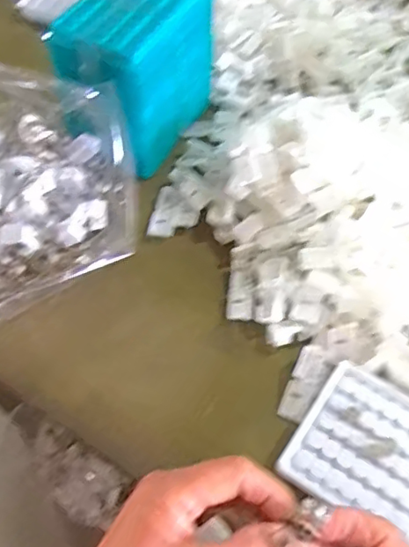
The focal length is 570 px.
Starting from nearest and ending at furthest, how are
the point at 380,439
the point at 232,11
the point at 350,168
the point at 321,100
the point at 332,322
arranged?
the point at 380,439, the point at 332,322, the point at 350,168, the point at 321,100, the point at 232,11

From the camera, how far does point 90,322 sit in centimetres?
48.8

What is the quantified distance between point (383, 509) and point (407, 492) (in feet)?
0.064

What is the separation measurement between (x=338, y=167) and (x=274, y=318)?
14.4 cm

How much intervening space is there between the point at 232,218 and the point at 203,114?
152 mm

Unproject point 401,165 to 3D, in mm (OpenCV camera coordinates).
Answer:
(176, -97, 502)

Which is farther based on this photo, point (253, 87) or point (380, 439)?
point (253, 87)

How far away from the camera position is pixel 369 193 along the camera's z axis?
1.566 feet

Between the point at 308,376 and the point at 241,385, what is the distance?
51 mm

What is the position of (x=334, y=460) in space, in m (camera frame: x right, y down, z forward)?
(0.088, 0.126, 0.390)

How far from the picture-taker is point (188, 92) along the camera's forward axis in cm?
54.4

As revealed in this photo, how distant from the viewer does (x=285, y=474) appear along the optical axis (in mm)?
389

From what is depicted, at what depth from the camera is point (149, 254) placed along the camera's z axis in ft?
1.696

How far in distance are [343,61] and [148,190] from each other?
26.1 centimetres

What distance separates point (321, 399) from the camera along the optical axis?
0.411 m

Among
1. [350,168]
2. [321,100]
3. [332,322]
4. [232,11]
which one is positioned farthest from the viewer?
[232,11]

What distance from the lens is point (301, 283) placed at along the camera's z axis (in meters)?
0.450

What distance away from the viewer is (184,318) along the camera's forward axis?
0.481 metres

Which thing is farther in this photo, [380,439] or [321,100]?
[321,100]

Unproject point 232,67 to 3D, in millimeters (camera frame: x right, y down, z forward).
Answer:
(30, -216, 594)

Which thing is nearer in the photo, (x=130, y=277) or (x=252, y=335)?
(x=252, y=335)

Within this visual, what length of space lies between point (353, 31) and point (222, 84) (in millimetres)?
162

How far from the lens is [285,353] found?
45.0 centimetres
